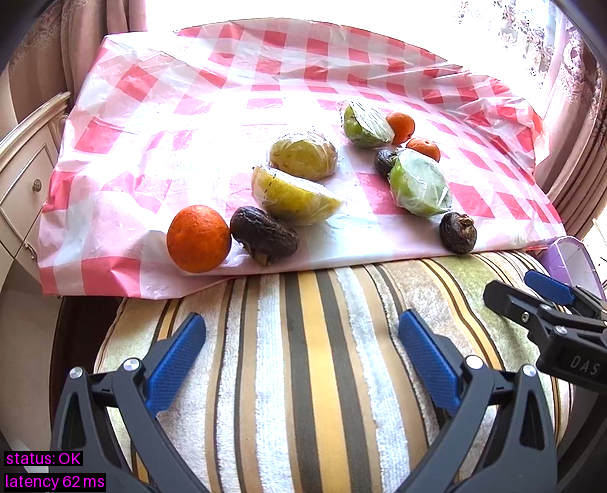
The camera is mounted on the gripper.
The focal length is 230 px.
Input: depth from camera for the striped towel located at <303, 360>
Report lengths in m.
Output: 0.095
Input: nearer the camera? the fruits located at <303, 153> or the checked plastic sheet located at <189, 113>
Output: fruits
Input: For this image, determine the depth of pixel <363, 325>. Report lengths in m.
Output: 0.108
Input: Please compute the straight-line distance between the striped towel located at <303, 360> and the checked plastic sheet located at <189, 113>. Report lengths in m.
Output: 0.355
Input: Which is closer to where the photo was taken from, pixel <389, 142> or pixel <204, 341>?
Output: pixel <204, 341>
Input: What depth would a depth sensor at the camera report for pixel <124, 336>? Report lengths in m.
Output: 0.102
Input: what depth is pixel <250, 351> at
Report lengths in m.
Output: 0.100
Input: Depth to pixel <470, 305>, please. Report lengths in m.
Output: 0.114
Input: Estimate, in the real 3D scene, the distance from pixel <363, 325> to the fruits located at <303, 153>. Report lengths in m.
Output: 0.139
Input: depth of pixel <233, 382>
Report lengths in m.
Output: 0.087
